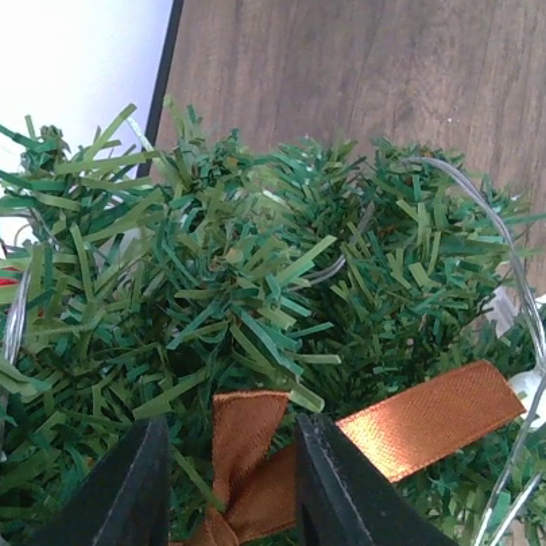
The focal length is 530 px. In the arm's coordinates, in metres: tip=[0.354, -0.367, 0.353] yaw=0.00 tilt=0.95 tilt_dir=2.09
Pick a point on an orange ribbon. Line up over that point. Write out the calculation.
Orange ribbon: at (406, 432)
Going straight down, the gripper lands at: (231, 446)
Offset right in the picture ≈ 0.025 m
Offset up in the picture ≈ 0.002 m
Picture right, in the arm's axes = (cos(yaw), sin(yaw)) = (cos(0.00), sin(0.00)) = (1.000, 0.000)
Picture up, in the arm's axes = (-sin(yaw), cos(yaw)) = (0.000, 1.000)
Move = offset right · picture right + offset up · picture up = 0.025 · (1.000, 0.000) + 0.002 · (0.000, 1.000) = (0.025, 0.002) m
Goal = tip + move = (0.354, -0.367) + (0.025, 0.002) = (0.379, -0.365) m
Length of the move = √(0.025² + 0.002²) = 0.025 m
Lined up already (within 0.02 m)? 0.025 ≥ 0.02, so no
